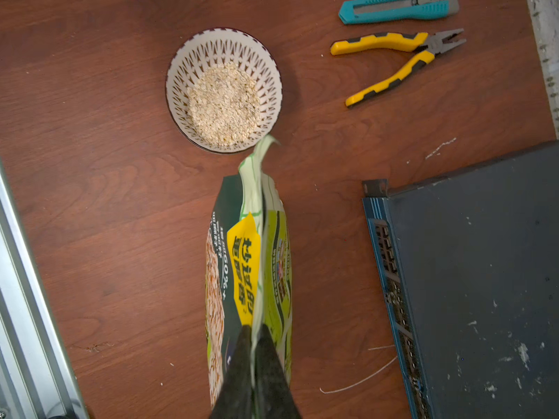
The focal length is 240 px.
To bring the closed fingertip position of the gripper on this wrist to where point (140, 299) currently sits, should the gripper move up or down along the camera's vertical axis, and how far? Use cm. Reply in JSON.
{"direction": "down", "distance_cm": 5.2}

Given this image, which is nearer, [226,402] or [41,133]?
[226,402]

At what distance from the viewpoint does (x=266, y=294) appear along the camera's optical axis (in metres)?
0.090

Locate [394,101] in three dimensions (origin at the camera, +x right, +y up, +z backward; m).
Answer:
(0.153, 0.137, -0.332)

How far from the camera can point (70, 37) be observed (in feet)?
0.785

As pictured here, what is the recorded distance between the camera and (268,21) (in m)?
0.289

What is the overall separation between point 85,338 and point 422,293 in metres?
0.399

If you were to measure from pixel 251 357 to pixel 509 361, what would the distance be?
0.408 m

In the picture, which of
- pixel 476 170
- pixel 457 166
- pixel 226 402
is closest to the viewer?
pixel 226 402

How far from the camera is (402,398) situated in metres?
0.348

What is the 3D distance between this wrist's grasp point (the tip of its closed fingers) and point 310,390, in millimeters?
285

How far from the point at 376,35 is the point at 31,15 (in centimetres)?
40.4

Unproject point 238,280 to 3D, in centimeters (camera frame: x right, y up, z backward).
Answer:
(-1.8, -2.7, -9.7)

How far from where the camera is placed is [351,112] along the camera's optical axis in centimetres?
31.9

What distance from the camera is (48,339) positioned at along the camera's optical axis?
246mm

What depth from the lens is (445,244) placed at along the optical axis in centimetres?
30.3

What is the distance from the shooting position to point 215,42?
241mm

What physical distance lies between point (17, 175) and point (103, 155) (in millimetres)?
94

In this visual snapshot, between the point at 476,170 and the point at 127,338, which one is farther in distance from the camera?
the point at 476,170

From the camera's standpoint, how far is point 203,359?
0.286 metres

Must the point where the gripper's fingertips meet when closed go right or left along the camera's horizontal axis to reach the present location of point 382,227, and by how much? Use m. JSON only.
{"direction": "right", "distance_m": 0.134}

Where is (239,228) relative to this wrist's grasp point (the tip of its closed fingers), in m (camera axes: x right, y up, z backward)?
(-0.008, 0.042, -0.002)

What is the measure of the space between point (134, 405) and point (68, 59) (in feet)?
1.265

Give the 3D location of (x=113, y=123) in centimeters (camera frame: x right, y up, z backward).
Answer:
(-19.3, 9.3, -25.3)

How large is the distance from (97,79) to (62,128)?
0.067 m

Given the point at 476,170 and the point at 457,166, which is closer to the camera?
the point at 476,170

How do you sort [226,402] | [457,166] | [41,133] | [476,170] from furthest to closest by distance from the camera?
[457,166] → [476,170] → [41,133] → [226,402]
